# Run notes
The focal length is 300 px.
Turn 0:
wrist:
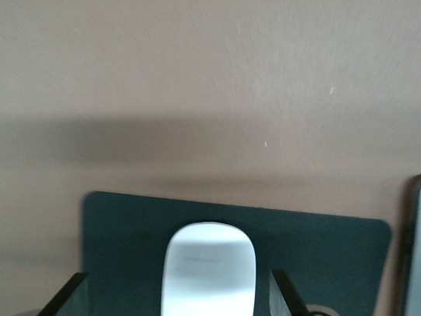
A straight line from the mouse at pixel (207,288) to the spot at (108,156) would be 10 cm long.
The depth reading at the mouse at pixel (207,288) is 19 cm.
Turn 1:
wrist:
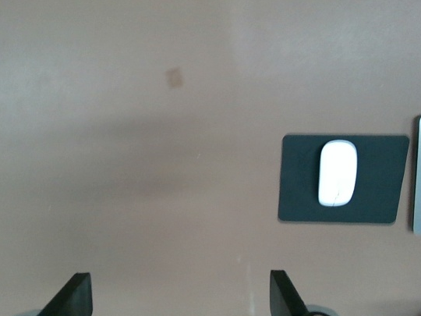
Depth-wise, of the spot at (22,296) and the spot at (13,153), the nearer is the spot at (13,153).
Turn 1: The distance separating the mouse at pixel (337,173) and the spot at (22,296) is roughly 69 cm.
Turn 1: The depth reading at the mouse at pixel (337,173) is 51 cm.
